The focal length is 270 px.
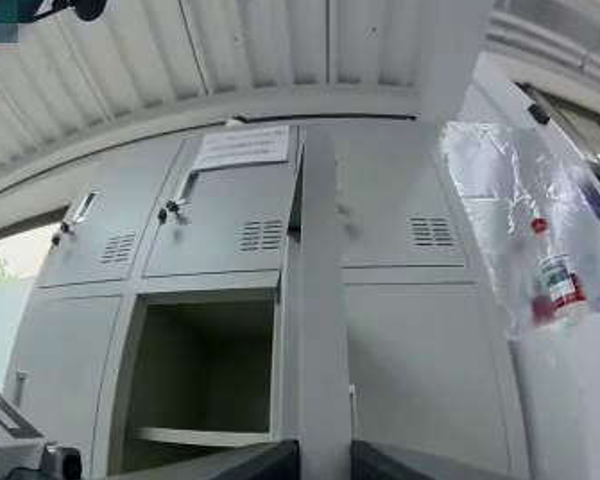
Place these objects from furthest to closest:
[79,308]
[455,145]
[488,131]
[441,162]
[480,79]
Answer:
1. [480,79]
2. [488,131]
3. [455,145]
4. [441,162]
5. [79,308]

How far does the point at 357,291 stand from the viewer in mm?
383

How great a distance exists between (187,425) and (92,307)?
0.329 m

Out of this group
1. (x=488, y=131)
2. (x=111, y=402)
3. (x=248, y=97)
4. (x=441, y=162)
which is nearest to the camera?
(x=111, y=402)

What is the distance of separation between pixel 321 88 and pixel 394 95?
0.423 m

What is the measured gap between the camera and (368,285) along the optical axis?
38.7cm

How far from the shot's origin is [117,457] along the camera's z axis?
10.65 inches

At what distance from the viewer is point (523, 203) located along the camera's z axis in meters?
0.505

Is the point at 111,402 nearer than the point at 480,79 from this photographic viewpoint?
Yes

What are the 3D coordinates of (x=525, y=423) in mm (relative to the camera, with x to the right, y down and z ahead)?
(315, 237, 241)

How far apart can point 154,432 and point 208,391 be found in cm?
34.5

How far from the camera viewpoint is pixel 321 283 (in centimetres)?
12.4

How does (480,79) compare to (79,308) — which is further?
(480,79)

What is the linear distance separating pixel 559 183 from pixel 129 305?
1.018 meters

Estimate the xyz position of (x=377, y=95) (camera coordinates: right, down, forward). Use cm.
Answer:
(42.1, -84.5, 150.3)

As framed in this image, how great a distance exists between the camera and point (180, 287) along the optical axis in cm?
41.6

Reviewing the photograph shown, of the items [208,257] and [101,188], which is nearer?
[208,257]

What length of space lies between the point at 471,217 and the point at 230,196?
0.472 metres

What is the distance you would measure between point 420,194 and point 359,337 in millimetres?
314

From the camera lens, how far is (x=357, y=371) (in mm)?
309

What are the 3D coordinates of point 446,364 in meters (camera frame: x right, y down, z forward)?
(0.197, 0.159, 0.301)

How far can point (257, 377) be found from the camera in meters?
0.669

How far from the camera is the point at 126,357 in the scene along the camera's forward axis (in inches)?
14.12
